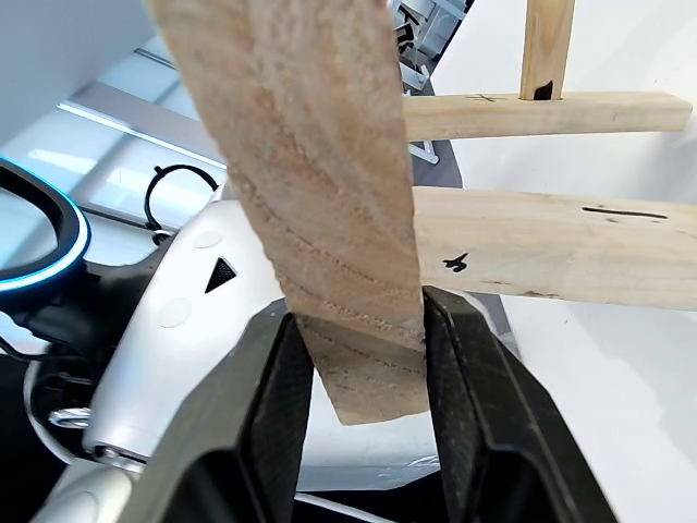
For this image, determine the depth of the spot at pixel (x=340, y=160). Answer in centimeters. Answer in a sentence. The spot at pixel (x=340, y=160) appears at a camera distance of 6.0 cm.
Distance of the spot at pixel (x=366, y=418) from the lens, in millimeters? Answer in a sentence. The spot at pixel (x=366, y=418) appears at a camera distance of 106 mm.
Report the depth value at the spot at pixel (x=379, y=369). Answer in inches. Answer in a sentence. From where the picture was taken, the spot at pixel (x=379, y=369) is about 3.4 in away.
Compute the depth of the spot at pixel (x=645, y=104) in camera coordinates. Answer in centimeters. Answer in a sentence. The z-distance from the camera to the spot at pixel (x=645, y=104) is 22.9 cm.
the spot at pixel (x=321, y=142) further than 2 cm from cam Yes
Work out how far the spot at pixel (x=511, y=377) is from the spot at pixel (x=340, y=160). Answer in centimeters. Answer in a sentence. The estimated distance from the spot at pixel (x=340, y=160) to the spot at pixel (x=511, y=377) is 5.0 cm.
